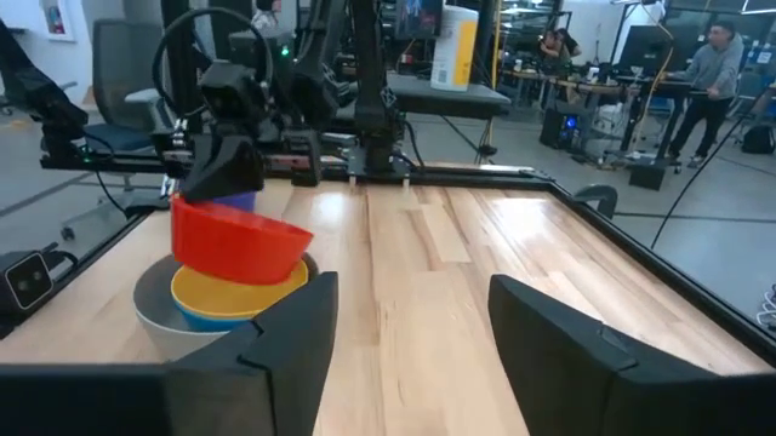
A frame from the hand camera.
Sideways, where's the yellow bowl at column 237, row 291 compared to the fingertips? Report lengths in inches. No need to be exact.
Answer: 5 inches to the left
Moving forward 10 inches along where it's aimed, does the hand stay short of the yellow bowl at column 237, row 291?
Answer: nope
